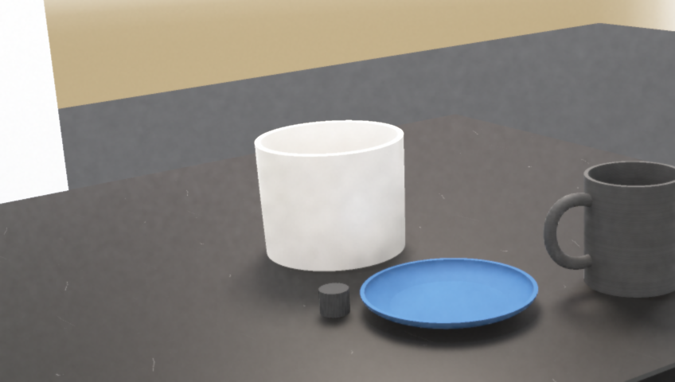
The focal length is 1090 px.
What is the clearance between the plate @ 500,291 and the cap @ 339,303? 0.8 cm
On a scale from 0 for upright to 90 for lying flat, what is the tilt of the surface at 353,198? 1°
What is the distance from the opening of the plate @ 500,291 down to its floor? 1.1 cm
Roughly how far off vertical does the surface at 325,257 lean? 2°
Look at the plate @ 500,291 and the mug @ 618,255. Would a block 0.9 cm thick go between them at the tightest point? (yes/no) yes
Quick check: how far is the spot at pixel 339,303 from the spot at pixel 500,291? 12.6 cm
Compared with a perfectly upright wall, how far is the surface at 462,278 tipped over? 77°
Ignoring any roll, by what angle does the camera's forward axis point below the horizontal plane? 16°
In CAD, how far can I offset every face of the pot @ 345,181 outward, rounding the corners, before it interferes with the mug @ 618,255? 14.5 cm
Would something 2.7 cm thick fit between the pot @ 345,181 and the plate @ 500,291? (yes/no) yes
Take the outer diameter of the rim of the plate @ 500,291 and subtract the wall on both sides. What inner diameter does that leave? 12.6 cm
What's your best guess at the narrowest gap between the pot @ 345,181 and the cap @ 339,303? 7.7 cm
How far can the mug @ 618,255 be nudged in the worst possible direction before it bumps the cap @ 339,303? 15.1 cm
